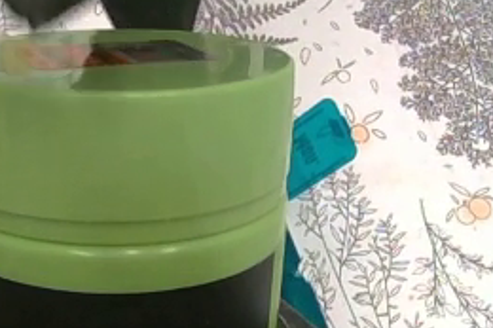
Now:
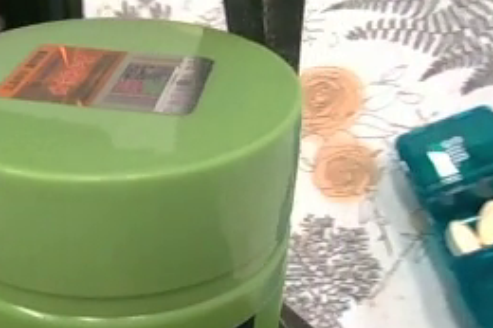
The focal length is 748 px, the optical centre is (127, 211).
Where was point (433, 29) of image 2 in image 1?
hidden
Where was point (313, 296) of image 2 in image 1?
hidden
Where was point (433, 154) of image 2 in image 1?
hidden
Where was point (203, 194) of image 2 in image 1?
moved
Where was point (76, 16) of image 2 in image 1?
out of view
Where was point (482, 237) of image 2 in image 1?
hidden
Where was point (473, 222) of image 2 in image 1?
hidden
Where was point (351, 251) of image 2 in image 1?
hidden
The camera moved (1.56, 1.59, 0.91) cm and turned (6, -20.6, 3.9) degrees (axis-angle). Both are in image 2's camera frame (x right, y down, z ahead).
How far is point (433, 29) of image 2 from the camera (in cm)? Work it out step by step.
Match in image 1: hidden, so can't triangulate
Depth by eye ~ 33.8 cm
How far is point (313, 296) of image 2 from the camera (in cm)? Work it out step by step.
Match in image 1: hidden, so can't triangulate
Depth by eye ~ 29.9 cm
